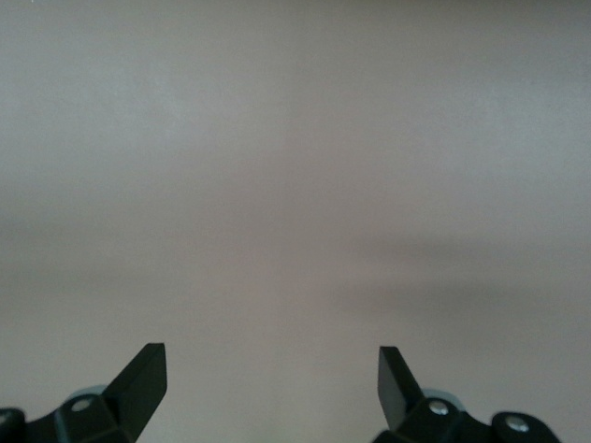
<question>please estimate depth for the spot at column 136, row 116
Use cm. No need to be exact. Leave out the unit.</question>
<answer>54</answer>
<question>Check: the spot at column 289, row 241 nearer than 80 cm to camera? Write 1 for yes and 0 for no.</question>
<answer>1</answer>
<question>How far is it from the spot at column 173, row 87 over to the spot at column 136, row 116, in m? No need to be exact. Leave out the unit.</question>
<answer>0.07</answer>
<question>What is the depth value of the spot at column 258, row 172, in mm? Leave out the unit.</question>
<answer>547</answer>
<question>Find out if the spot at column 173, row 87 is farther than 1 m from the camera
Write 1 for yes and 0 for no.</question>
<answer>0</answer>
